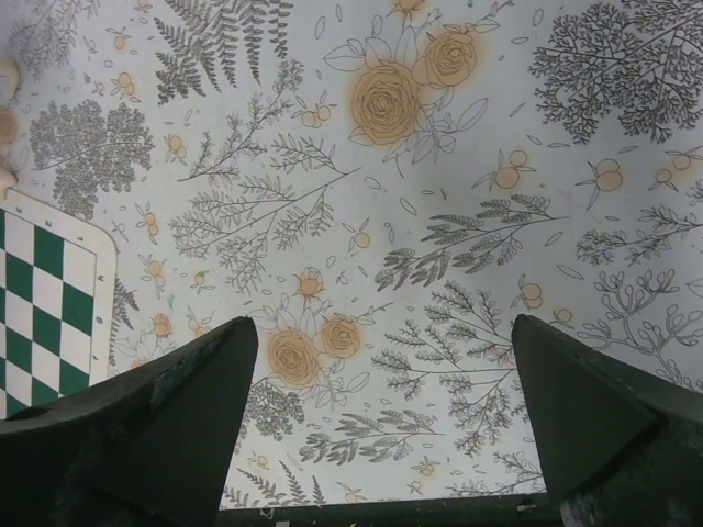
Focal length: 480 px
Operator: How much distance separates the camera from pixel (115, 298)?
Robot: 38.8 centimetres
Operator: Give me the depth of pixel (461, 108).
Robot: 24.0 centimetres
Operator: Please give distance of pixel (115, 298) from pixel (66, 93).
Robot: 15.7 centimetres
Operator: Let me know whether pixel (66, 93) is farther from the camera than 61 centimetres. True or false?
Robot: false
